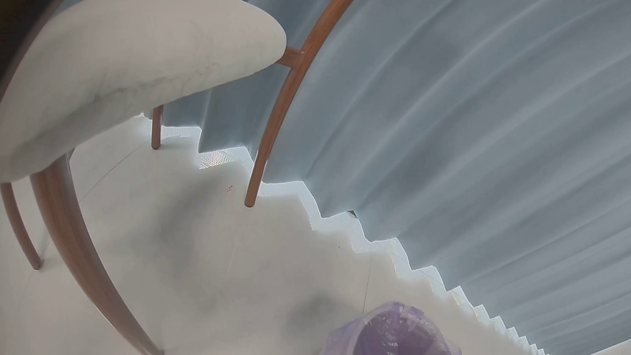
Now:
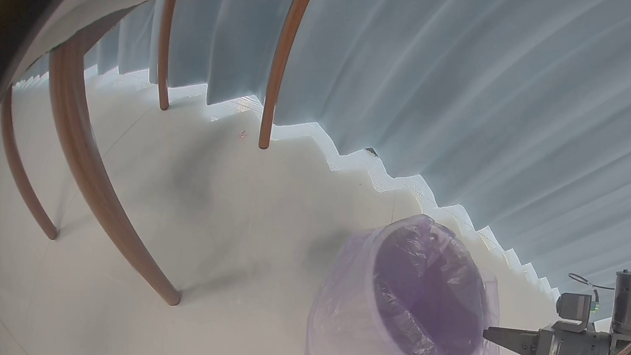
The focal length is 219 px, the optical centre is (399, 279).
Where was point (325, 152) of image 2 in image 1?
[308, 212]
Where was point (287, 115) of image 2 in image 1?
[276, 173]
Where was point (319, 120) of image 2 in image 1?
[305, 180]
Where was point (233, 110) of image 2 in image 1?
[222, 159]
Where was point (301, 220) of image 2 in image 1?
[282, 284]
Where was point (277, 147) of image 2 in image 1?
[263, 204]
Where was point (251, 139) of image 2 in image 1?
[237, 195]
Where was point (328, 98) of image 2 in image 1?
[316, 161]
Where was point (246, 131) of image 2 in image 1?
[233, 186]
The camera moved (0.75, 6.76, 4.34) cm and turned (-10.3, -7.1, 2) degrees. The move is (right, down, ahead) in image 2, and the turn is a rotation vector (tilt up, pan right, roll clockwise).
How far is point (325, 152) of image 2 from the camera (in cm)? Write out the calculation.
In image 1: (308, 212)
Lens distortion: too large to triangulate
Depth by eye: about 57.6 cm
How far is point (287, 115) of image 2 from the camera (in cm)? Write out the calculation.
In image 1: (276, 173)
Lens distortion: too large to triangulate
Depth by eye: about 46.3 cm
